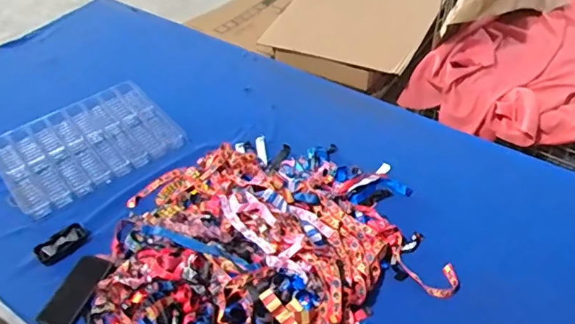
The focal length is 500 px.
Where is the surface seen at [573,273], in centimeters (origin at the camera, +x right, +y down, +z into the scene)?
(60.2, 23.5, 101.6)

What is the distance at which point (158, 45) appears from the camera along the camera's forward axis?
1.76 m

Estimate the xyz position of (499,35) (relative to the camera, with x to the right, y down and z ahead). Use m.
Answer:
(0.860, -0.515, 2.002)

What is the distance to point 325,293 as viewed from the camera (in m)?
0.92

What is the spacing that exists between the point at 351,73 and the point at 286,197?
1054 millimetres

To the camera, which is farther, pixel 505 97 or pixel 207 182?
pixel 505 97

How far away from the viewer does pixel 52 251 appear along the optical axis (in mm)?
1099

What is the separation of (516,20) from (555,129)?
597 mm

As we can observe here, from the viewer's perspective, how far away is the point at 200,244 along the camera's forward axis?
104.5cm

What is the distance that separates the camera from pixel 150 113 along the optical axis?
143.9cm

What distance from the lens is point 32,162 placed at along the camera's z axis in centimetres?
130.2

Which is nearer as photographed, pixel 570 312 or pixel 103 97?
pixel 570 312

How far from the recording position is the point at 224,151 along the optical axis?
1.27 meters

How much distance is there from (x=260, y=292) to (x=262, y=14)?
2.06 m

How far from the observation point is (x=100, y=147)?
4.458 ft

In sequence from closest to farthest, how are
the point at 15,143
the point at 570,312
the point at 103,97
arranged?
the point at 570,312
the point at 15,143
the point at 103,97

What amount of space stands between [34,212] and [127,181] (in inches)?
8.68

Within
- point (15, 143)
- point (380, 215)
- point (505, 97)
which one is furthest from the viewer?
point (505, 97)

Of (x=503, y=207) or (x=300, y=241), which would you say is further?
(x=503, y=207)

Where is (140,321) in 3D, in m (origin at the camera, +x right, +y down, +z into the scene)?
(-0.280, 0.304, 0.955)

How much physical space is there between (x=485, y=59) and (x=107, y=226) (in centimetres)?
150.3

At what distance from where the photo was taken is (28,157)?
4.516 feet

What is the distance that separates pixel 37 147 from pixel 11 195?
0.614 ft
